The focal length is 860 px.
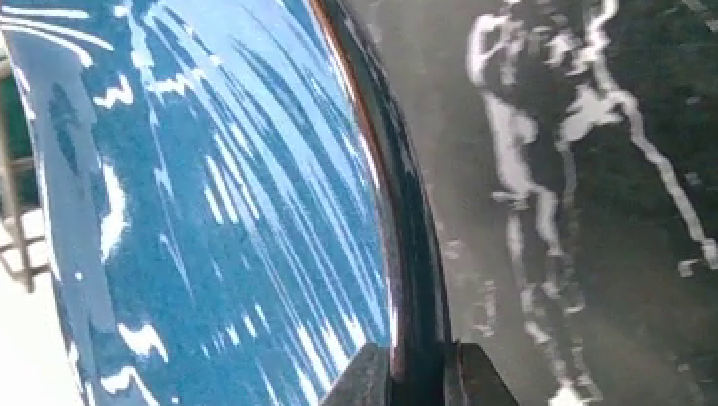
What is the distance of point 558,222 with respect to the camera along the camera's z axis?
0.22m

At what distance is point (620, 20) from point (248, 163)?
8.9cm

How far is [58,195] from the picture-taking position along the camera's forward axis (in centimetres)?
23.2

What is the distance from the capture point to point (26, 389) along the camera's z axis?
32.07 inches

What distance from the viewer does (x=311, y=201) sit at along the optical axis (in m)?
0.18

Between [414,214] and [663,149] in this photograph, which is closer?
[414,214]

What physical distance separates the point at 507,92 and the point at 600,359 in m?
0.07

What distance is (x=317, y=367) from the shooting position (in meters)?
0.20

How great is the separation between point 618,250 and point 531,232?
0.03 m

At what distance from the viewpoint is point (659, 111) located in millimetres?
183

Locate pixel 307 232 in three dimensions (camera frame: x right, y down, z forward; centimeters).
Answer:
(-1.1, 0.7, 19.0)

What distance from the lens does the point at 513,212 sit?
0.773 feet

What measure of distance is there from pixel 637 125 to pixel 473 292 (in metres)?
0.09

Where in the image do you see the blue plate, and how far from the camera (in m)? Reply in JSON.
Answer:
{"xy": [192, 157], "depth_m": 0.214}

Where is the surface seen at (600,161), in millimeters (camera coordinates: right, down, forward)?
(58, -10, 201)

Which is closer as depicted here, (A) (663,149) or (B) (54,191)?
(A) (663,149)

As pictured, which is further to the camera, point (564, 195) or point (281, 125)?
point (564, 195)

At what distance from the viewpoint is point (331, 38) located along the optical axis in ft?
0.41
